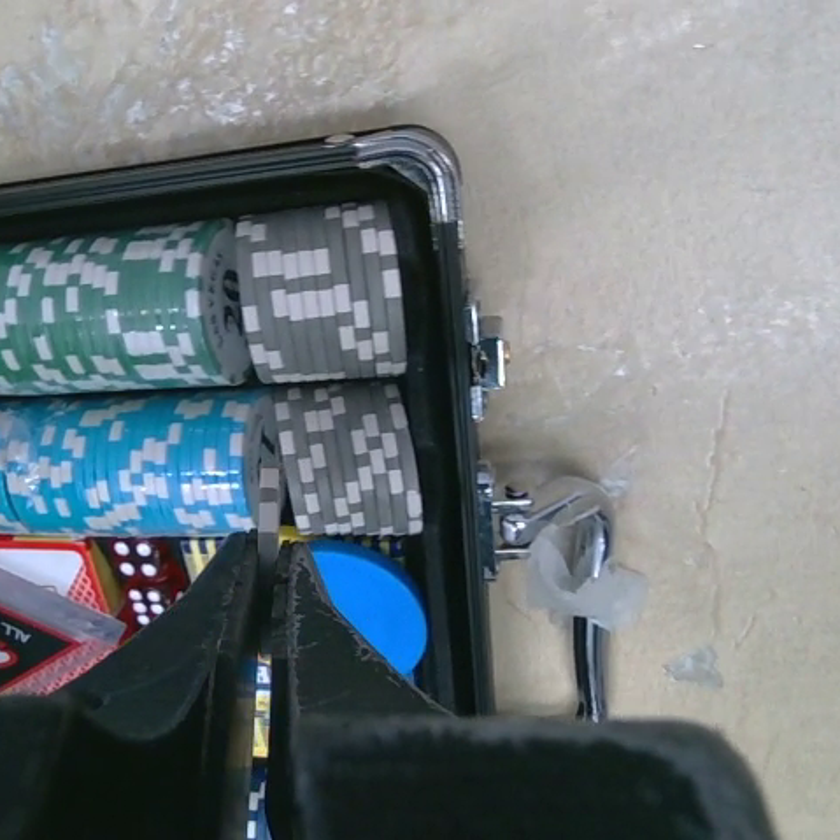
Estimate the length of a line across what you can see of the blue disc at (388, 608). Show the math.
Real span ≈ 4.0 cm
Opposite edges: (322, 540), (425, 646)
Apparent span = sqrt((425 - 322)^2 + (646 - 540)^2) = 148 px
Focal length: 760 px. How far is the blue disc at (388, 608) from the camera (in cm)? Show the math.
Depth = focal length * real span / apparent span = 760 * 4.0 / 148 = 20.5 cm
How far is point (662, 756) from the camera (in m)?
0.032
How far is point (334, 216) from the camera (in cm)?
16.0
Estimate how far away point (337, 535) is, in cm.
20.1
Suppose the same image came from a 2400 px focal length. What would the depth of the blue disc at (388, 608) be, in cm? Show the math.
Depth = focal length * real span / apparent span = 2400 * 4.0 / 148 = 64.9 cm
